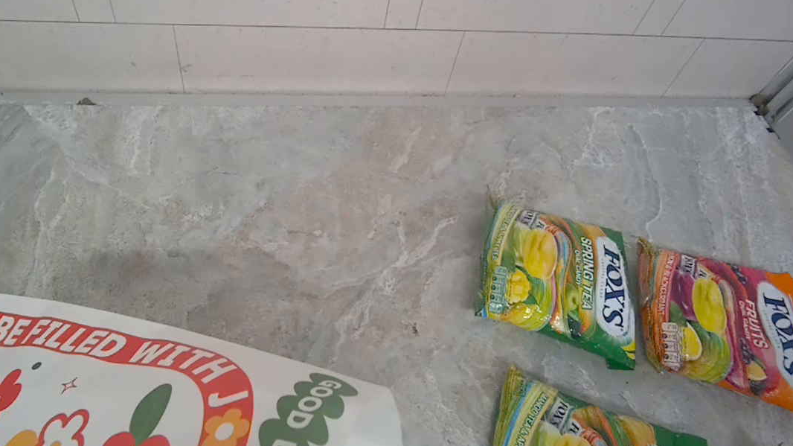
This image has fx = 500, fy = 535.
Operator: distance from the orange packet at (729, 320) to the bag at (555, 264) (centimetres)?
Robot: 15.5 cm
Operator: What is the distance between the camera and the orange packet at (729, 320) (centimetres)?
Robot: 44.1 cm
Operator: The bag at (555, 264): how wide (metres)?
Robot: 0.147 m
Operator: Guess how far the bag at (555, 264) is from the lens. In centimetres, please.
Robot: 45.7 cm
